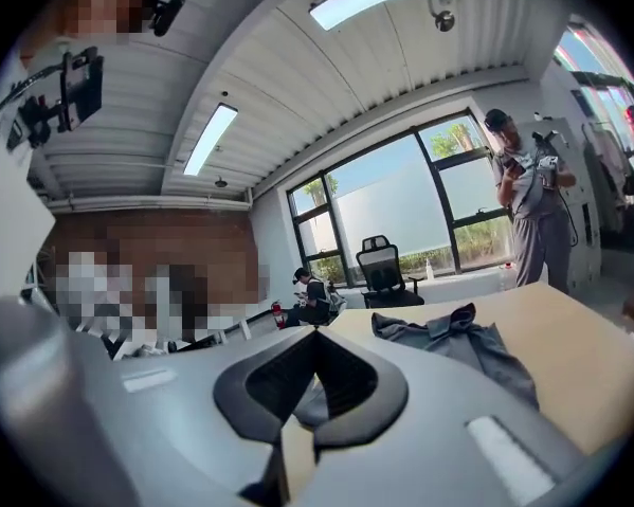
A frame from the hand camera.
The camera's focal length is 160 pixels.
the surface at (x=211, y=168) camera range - 2.13 m
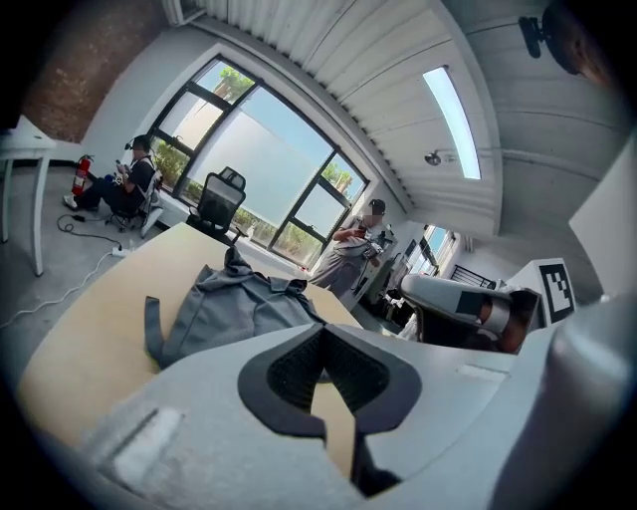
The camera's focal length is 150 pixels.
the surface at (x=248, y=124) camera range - 1.64 m
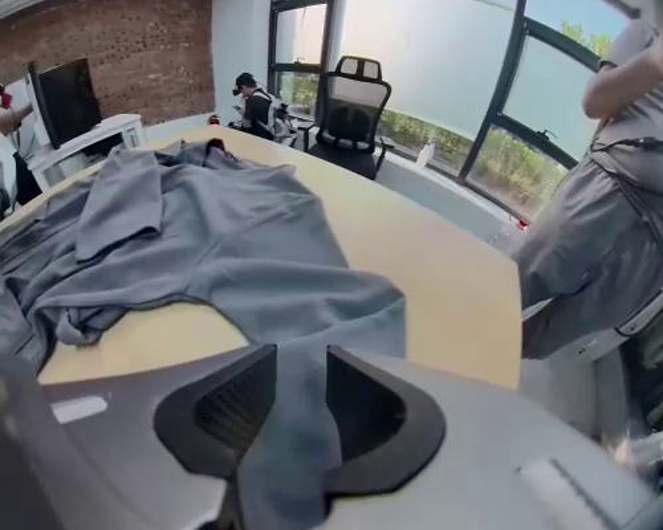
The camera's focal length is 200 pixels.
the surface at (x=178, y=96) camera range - 1.82 m
